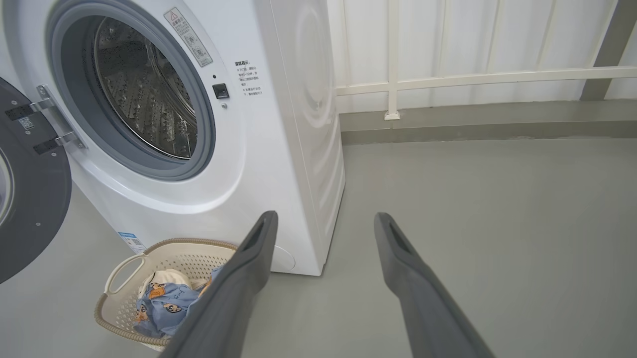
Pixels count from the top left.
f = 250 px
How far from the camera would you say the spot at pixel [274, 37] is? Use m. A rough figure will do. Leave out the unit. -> 0.33
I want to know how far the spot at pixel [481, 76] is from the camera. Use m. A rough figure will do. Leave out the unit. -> 0.99
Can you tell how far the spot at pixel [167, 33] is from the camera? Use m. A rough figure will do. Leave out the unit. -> 0.34
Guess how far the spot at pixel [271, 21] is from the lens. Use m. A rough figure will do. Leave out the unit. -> 0.32
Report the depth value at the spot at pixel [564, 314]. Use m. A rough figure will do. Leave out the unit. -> 0.43
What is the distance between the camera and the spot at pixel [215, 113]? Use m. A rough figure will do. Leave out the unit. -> 0.40
